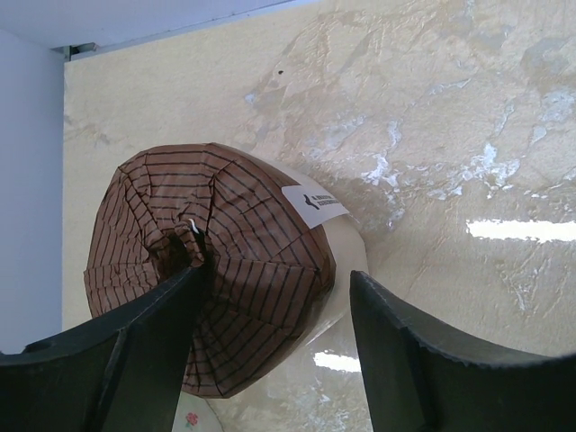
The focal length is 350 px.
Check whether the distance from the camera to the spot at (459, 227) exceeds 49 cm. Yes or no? No
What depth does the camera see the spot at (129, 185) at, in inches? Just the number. 6.2
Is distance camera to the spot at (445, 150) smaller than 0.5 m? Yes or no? Yes
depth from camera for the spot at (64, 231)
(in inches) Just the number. 13.3
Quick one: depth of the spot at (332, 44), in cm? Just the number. 23.5
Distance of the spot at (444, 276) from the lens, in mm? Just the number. 209
